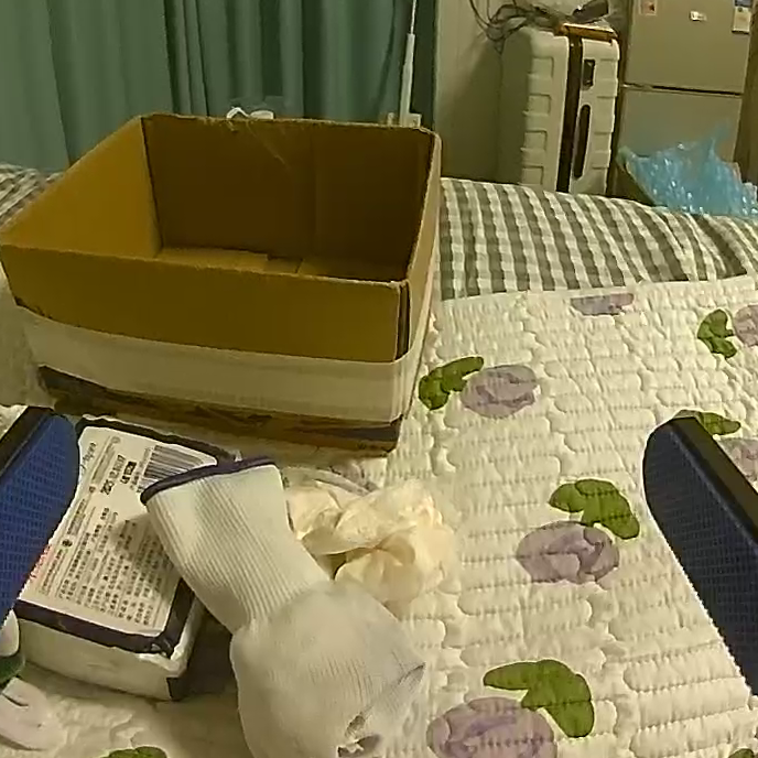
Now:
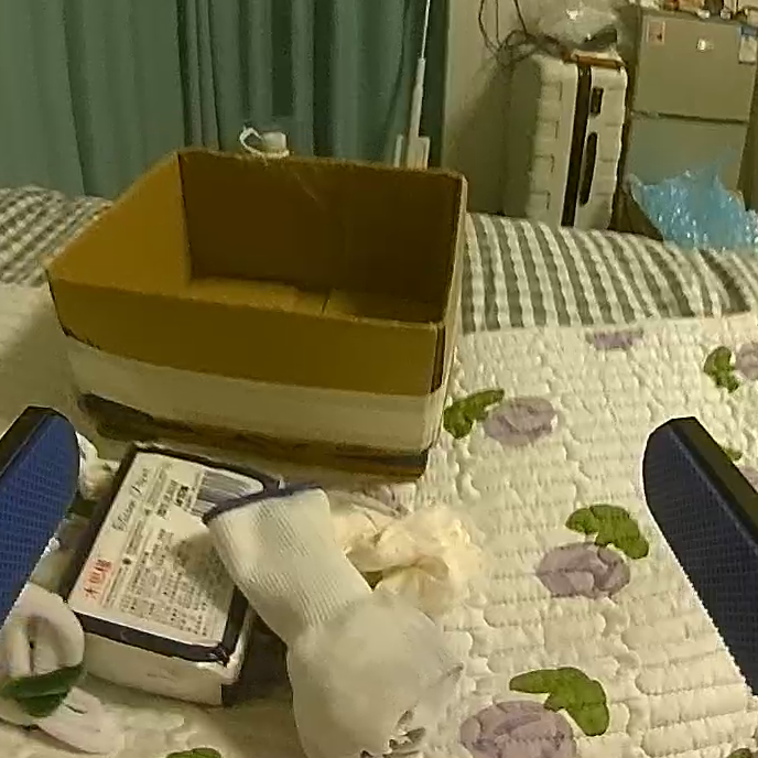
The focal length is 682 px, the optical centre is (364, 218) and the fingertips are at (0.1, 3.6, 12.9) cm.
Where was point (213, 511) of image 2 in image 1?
[151, 489]
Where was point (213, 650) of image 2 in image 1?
[155, 640]
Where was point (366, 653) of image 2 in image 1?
[314, 651]
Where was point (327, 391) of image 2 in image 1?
[291, 359]
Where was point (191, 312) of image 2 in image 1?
[147, 275]
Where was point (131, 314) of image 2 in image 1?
[85, 280]
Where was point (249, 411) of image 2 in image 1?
[210, 382]
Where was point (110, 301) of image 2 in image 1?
[63, 266]
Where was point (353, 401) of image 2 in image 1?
[318, 369]
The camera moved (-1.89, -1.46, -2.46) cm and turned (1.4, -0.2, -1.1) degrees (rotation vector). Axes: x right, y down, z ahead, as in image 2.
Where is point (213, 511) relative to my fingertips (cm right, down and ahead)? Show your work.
Same point in image 1: (151, 489)
Lens distortion: too large to triangulate
Depth by eye ≈ 25.6 cm
Right of the camera ≈ -6.2 cm
Down from the camera ≈ 12.0 cm
Offset = (right, down, depth) - fingertips = (-6.2, 12.0, 25.6) - (0.1, 3.6, 12.9) = (-6.3, 8.4, 12.7) cm
Between the fingers? no
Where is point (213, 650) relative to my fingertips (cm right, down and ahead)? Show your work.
Same point in image 1: (155, 640)
Lens distortion: too large to triangulate
Depth by eye ≈ 22.6 cm
Right of the camera ≈ -6.0 cm
Down from the camera ≈ 17.2 cm
Offset = (right, down, depth) - fingertips = (-6.0, 17.2, 22.6) - (0.1, 3.6, 12.9) = (-6.1, 13.6, 9.7) cm
Between the fingers? no
